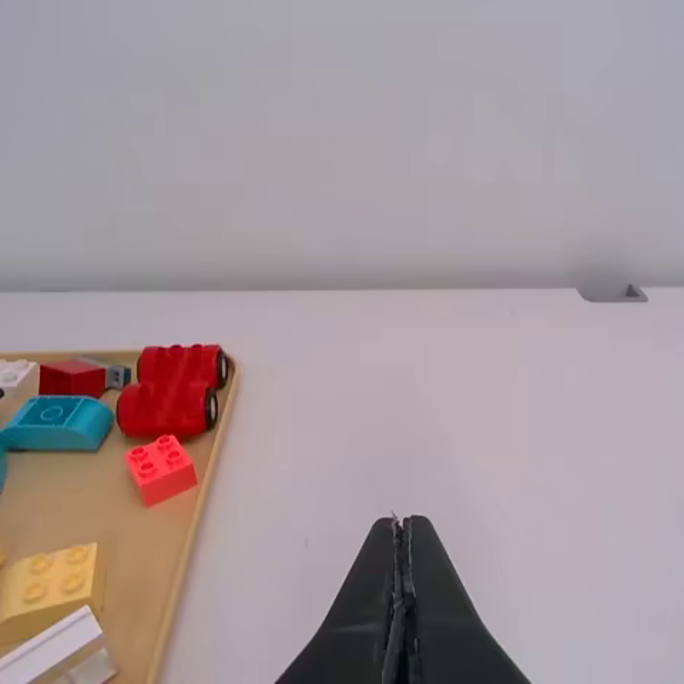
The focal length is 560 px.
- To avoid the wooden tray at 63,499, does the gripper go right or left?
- Right.
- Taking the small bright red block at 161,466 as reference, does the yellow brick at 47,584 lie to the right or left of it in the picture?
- Left.
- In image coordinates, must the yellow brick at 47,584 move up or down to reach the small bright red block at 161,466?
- Up.
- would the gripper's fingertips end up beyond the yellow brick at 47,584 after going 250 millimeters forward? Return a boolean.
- True
